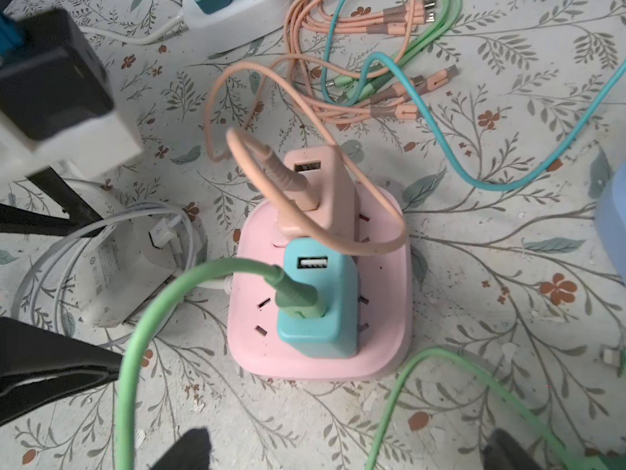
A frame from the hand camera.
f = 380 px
Judge whether the bench at pixel (468,402) lies more than 13cm away from the camera. Reply YES or NO.
YES
Report the depth value at pixel (355,1).
approximately 31.0cm
What depth would a depth sensor at the camera report for pixel (156,276)?
approximately 25.1cm
Camera distance of pixel (21,135)?
approximately 13.8cm
